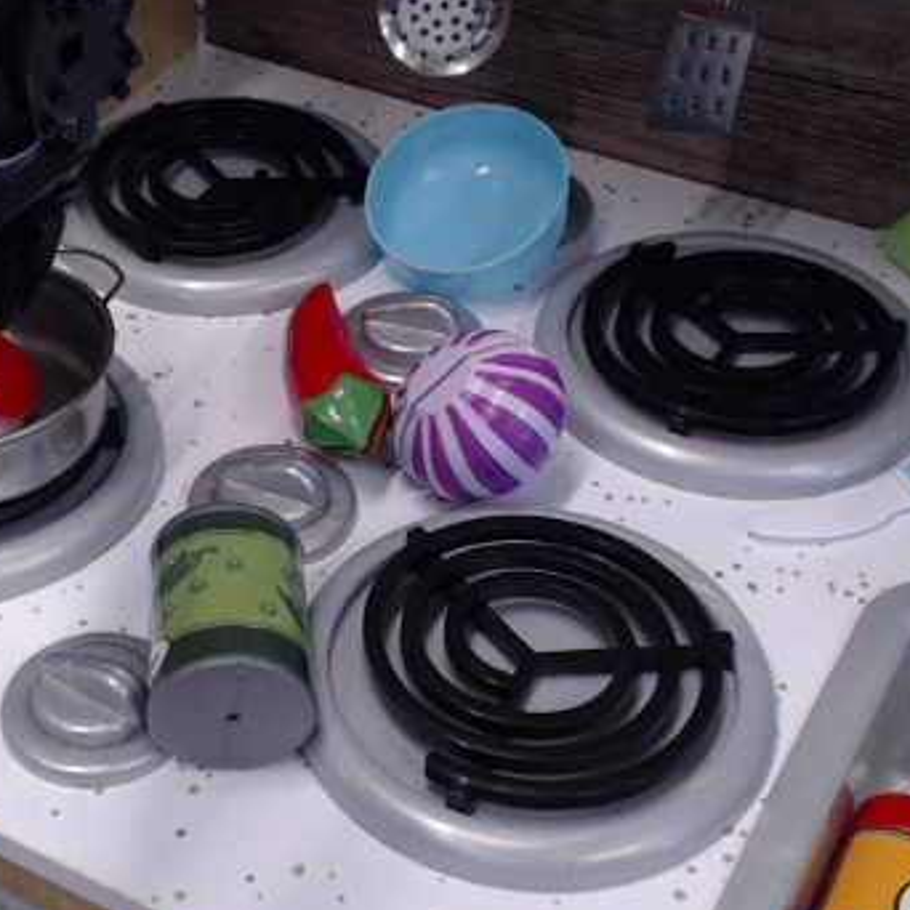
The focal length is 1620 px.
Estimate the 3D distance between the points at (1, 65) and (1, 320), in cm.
14.3
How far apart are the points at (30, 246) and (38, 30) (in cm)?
12.1
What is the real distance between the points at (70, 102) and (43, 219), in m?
0.081
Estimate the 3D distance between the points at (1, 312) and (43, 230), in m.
0.043
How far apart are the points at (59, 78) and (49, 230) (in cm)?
9.5
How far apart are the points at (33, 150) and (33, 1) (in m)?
0.063
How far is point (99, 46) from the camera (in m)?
0.382
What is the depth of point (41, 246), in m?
0.475
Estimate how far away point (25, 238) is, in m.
0.471
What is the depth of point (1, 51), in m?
0.373
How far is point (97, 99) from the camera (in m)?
0.404
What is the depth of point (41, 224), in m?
0.471
